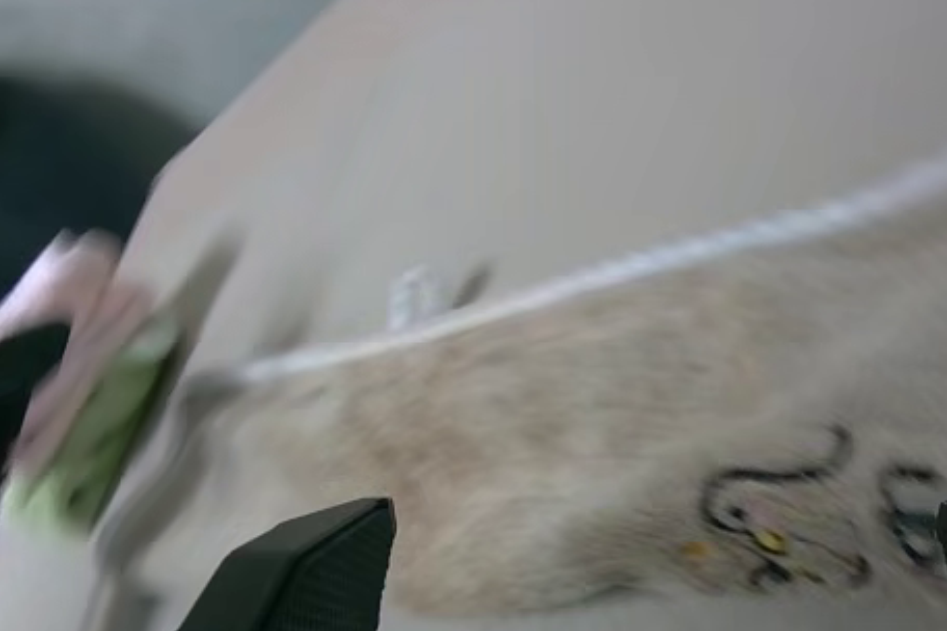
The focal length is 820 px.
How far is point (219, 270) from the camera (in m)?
0.49
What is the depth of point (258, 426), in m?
0.34
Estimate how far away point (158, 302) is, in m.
0.54
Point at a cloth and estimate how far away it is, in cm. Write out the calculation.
Position in the image: (61, 499)
Edges: (38, 527), (147, 324)
Apparent span = √((147 - 38)² + (527 - 324)²) = 230 px
Actual span ≈ 14.3 cm
Depth = focal length · actual span / apparent span = 820 · 14.3 / 230 = 51.0 cm
